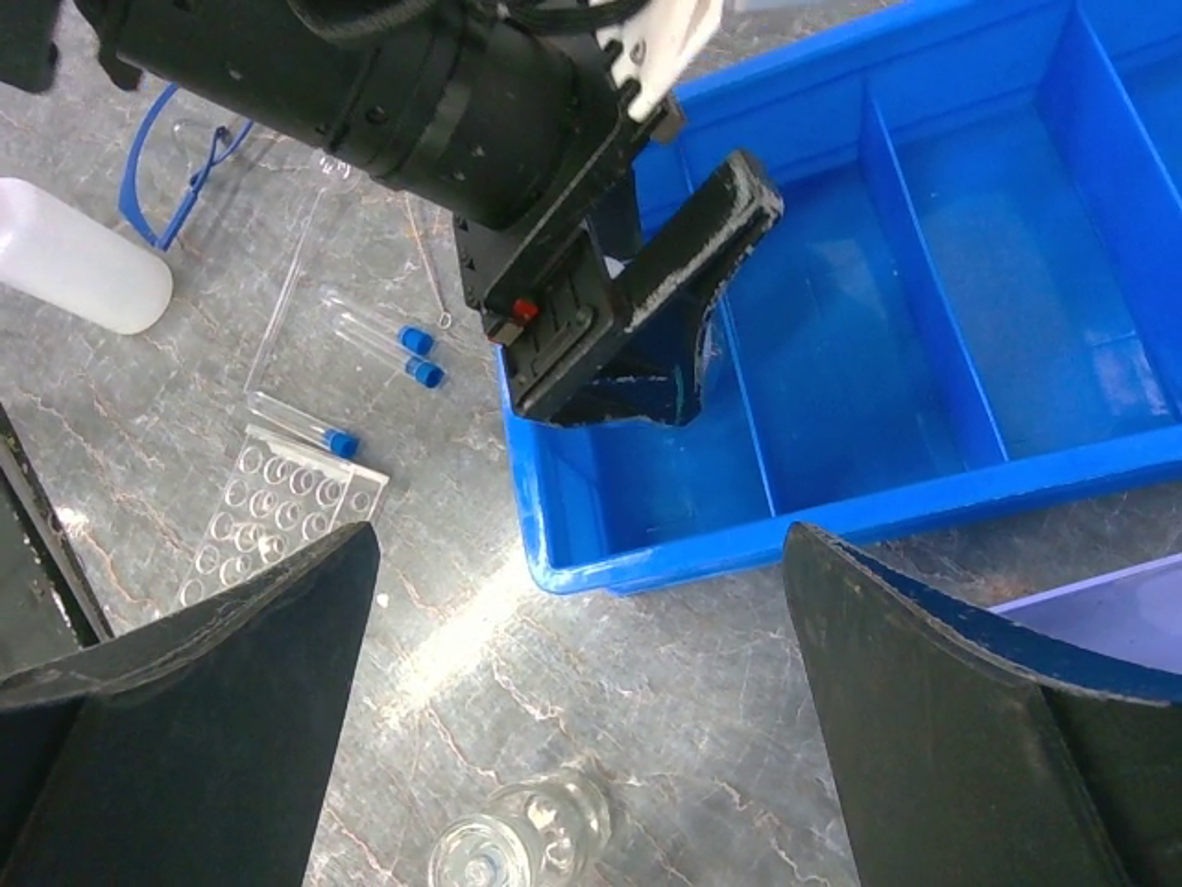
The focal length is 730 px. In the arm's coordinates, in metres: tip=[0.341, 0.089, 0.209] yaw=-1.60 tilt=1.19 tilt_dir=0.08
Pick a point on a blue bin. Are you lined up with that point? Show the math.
Blue bin: pixel (946, 346)
Going straight down, the gripper lands at: (704, 616)
Offset right in the picture ≈ 0.108 m
Offset up in the picture ≈ 0.096 m
Picture right, in the arm's axes = (cos(yaw), sin(yaw)) = (cos(-1.60), sin(-1.60)) = (-0.029, -1.000)
Picture up, in the arm's axes = (-sin(yaw), cos(yaw)) = (1.000, -0.029)
Move = offset right · picture right + offset up · picture up = 0.108 · (-0.029, -1.000) + 0.096 · (1.000, -0.029) = (0.093, -0.111) m
New position = tip + move = (0.341, 0.089) + (0.093, -0.111) = (0.434, -0.022) m
Distance to move = √(0.093² + (-0.111)²) = 0.145 m
Lined up (within 0.02 m)? 0.145 ≥ 0.02, so no
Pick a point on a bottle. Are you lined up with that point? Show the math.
Bottle: pixel (71, 263)
Going straight down, the gripper lands at: (704, 616)
Offset right in the picture ≈ -0.356 m
Offset up in the picture ≈ 0.212 m
Picture right, in the arm's axes = (cos(yaw), sin(yaw)) = (cos(-1.60), sin(-1.60)) = (-0.029, -1.000)
Picture up, in the arm's axes = (-sin(yaw), cos(yaw)) = (1.000, -0.029)
Move = offset right · picture right + offset up · picture up = -0.356 · (-0.029, -1.000) + 0.212 · (1.000, -0.029) = (0.222, 0.350) m
New position = tip + move = (0.341, 0.089) + (0.222, 0.350) = (0.563, 0.439) m
Distance to move = √(0.222² + 0.350²) = 0.414 m
Lined up (within 0.02 m)? 0.414 ≥ 0.02, so no
